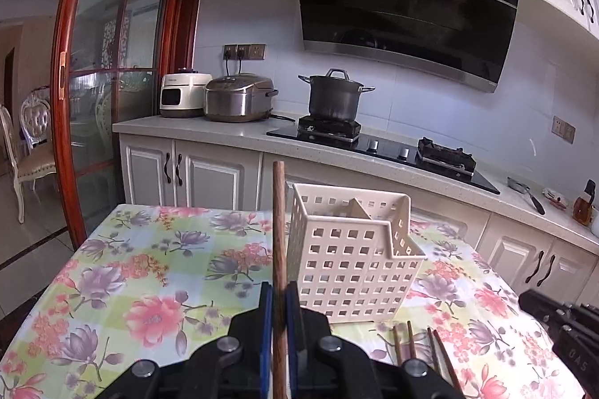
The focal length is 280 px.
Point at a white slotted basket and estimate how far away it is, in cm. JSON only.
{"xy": [353, 257], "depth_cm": 26.4}
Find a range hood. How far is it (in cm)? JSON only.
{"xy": [393, 8], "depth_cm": 76.9}
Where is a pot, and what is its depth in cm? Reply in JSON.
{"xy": [333, 96], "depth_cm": 89.7}
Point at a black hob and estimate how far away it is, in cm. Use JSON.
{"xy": [413, 159], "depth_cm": 82.5}
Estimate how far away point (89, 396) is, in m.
0.181
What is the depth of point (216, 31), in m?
1.278
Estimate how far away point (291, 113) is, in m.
1.341
